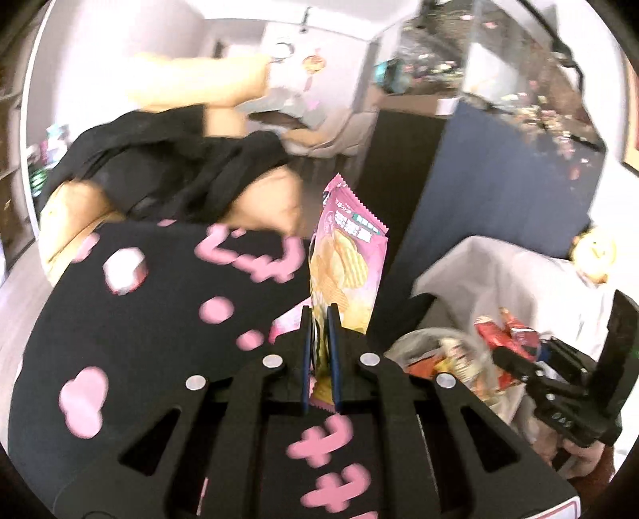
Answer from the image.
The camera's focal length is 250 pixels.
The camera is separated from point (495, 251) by 43 centimeters.
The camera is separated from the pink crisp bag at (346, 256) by 14 centimeters.
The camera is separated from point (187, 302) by 32 centimeters.
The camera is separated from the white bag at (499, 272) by 39 centimeters.
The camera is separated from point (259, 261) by 46 centimeters.
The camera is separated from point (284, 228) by 55 centimeters.
